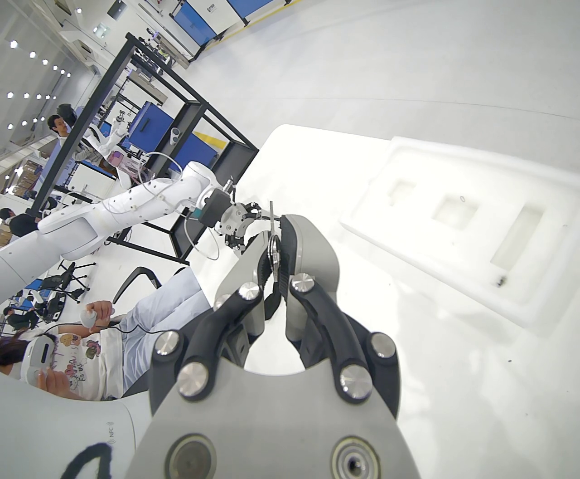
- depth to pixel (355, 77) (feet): 4.9
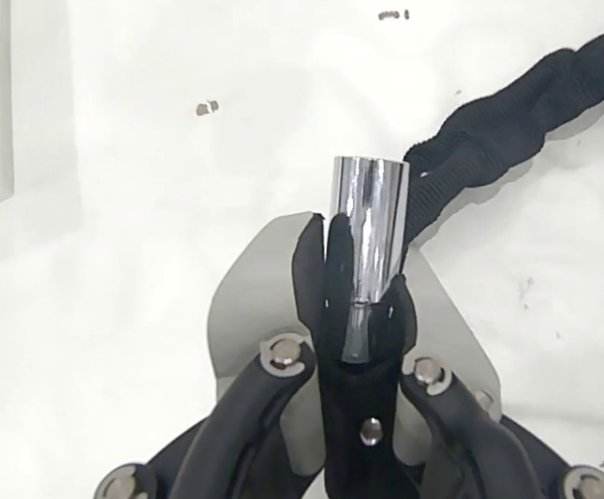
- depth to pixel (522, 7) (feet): 0.5
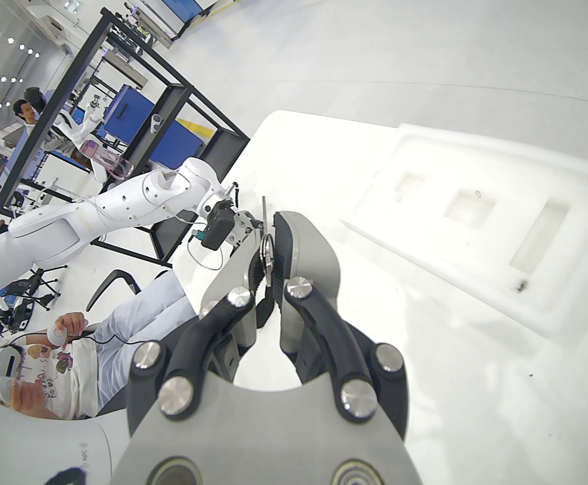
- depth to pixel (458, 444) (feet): 1.0
